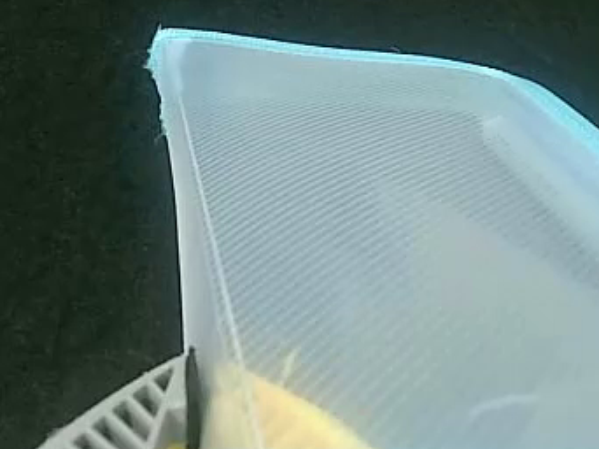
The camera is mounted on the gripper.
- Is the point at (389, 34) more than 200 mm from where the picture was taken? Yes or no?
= Yes.
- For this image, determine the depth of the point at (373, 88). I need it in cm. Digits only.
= 28.6
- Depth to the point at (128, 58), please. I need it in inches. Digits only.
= 11.5
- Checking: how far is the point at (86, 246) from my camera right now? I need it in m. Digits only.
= 0.251
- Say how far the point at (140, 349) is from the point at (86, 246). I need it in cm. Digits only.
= 4.0
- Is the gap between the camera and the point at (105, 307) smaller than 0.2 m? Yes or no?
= No.
